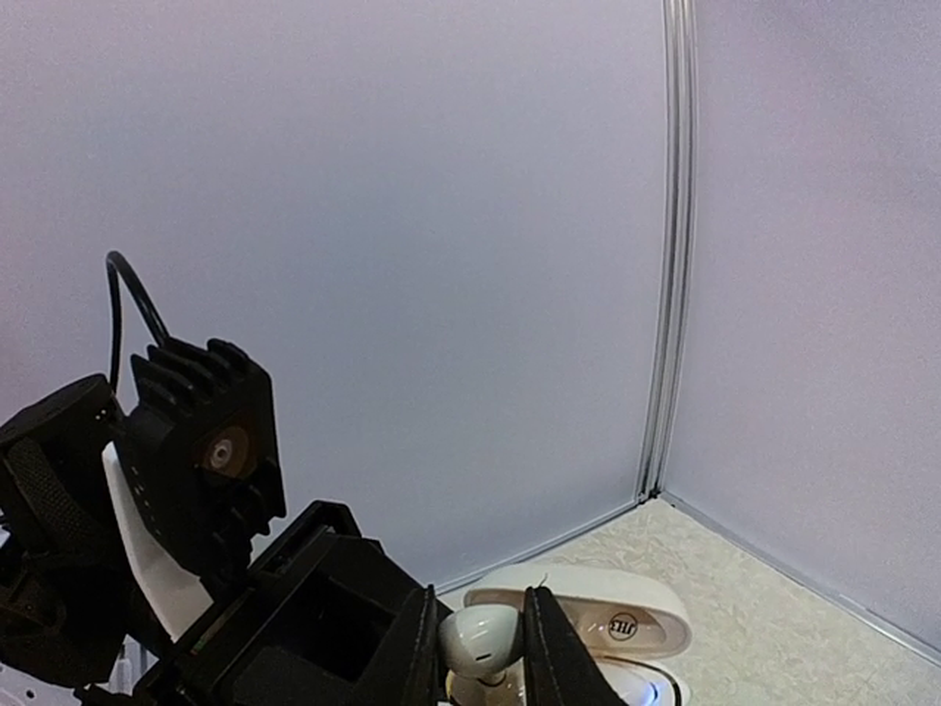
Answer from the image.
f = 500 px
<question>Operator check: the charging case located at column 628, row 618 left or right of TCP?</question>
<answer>right</answer>
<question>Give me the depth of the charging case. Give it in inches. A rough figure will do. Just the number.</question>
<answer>4</answer>
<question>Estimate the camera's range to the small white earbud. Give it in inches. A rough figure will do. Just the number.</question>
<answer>3</answer>
